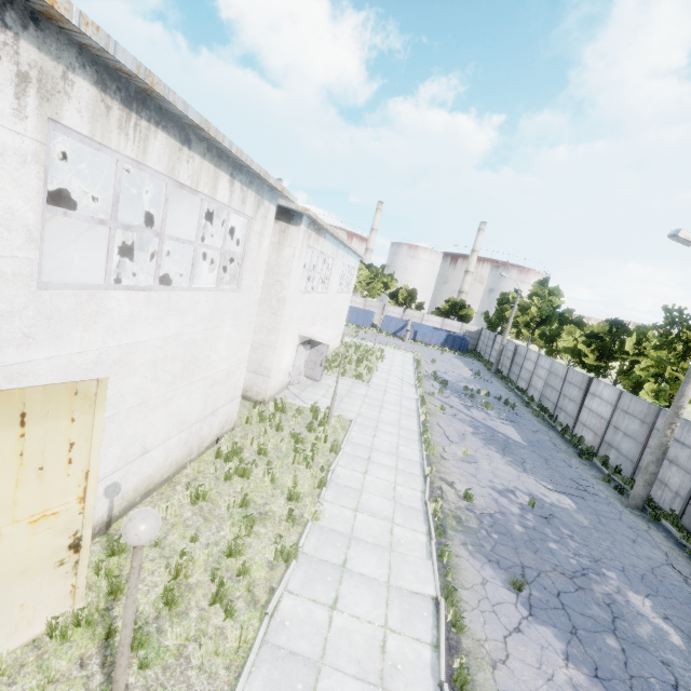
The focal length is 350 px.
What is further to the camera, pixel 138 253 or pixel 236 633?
pixel 138 253

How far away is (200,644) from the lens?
5176 millimetres

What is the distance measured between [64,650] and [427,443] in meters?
12.1

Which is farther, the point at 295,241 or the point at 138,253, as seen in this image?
the point at 295,241

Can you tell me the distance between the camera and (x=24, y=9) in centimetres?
363

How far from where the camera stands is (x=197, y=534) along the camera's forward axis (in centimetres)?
713

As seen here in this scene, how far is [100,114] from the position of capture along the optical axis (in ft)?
15.5

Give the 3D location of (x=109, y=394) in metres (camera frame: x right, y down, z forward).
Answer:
(-4.21, 0.88, 6.16)

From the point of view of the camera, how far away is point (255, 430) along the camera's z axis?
12.1m

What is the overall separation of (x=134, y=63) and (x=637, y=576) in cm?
1561

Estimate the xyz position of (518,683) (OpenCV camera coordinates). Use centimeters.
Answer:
(298, 583, 595)

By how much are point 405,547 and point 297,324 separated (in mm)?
10539

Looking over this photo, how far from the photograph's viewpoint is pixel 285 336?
15047 mm

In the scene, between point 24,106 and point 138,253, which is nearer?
point 24,106

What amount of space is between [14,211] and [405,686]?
8.61m

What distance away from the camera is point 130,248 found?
1168cm

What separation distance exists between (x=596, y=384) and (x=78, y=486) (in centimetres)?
2424

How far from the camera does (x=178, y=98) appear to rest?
17.8ft

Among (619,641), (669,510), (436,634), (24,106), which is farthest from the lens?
(669,510)

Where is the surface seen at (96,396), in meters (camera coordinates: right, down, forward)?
(-3.33, 0.69, 4.62)

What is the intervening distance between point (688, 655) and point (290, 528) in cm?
892

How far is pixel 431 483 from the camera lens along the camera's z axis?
1178 centimetres

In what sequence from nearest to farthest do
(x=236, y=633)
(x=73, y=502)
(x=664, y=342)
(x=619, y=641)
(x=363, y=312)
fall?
(x=73, y=502) → (x=236, y=633) → (x=619, y=641) → (x=664, y=342) → (x=363, y=312)
